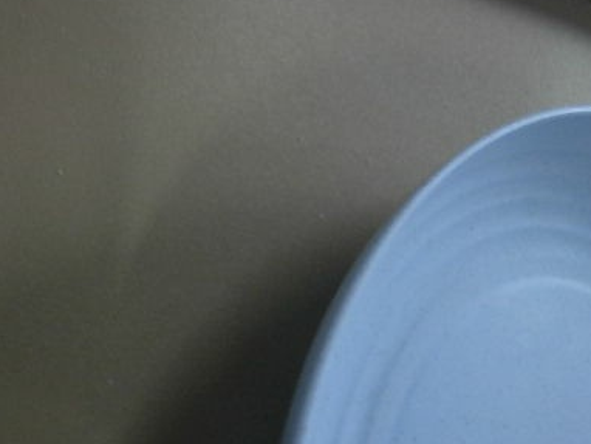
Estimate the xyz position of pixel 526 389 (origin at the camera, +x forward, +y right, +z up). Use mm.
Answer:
(208, 63, -46)

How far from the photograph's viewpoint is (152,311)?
0.178 meters

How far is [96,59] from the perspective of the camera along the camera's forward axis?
7.05 inches

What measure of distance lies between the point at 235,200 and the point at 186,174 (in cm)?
1.5

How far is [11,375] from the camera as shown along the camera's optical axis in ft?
0.527

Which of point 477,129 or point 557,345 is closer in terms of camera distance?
point 557,345

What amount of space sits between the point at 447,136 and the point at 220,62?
7.8cm

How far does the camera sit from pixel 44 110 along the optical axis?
17.1 cm

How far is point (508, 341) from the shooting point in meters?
0.206

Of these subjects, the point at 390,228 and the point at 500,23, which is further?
the point at 500,23

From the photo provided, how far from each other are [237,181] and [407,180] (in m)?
0.056

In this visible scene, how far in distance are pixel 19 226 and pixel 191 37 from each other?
6.9 cm

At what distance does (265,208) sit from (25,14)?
8.0cm

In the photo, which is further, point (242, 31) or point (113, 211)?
point (242, 31)

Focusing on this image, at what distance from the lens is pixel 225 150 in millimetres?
192

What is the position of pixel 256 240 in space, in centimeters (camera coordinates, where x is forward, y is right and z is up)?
(19.4, -1.1, -0.5)

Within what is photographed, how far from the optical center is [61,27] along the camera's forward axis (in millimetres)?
176

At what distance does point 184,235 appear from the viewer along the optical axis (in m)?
0.184

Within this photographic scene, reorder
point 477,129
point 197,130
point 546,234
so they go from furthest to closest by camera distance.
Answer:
point 477,129 → point 546,234 → point 197,130

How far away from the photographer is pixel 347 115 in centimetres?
21.3

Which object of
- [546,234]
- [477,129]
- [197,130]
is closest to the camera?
[197,130]

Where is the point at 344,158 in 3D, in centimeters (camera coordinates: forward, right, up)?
(21.0, 1.4, 1.8)

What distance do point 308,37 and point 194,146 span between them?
0.164 feet
